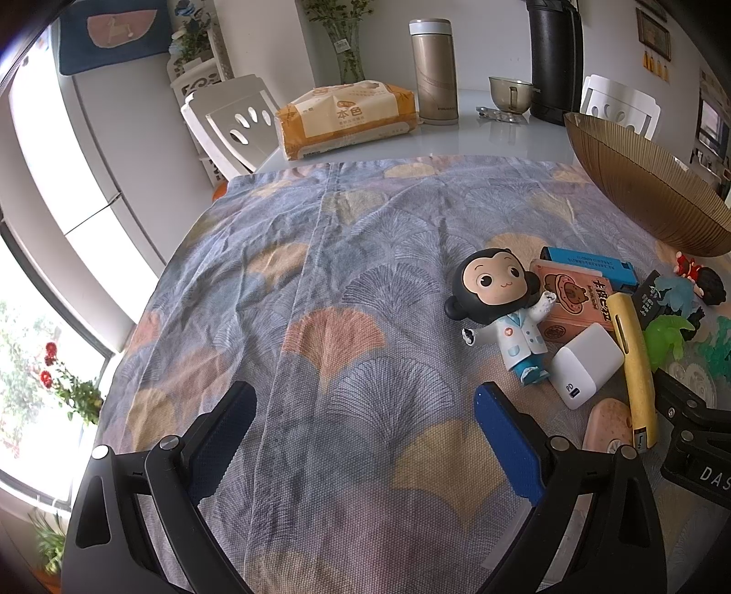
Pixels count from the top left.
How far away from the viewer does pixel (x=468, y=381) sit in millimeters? 120
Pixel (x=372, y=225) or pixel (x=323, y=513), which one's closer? pixel (x=323, y=513)
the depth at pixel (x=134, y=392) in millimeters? 137
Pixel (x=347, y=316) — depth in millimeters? 154
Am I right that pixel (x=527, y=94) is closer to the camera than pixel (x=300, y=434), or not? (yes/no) No
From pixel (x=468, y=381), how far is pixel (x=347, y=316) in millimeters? 72
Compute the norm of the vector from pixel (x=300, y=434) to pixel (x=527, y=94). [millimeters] 679
